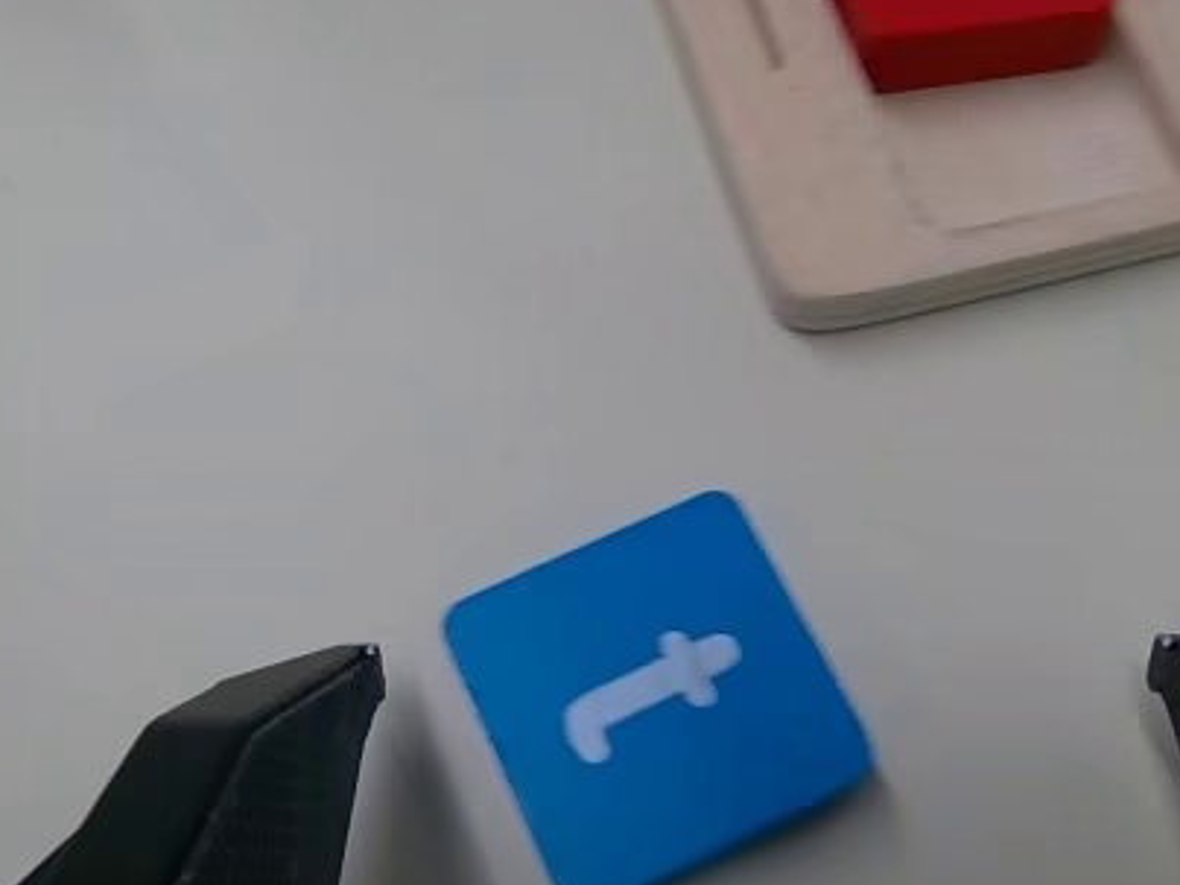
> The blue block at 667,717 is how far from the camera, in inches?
4.2 in
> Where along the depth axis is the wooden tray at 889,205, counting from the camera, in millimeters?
139 mm
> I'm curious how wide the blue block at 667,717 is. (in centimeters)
3.1 cm
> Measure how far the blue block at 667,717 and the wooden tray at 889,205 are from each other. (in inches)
2.8 in
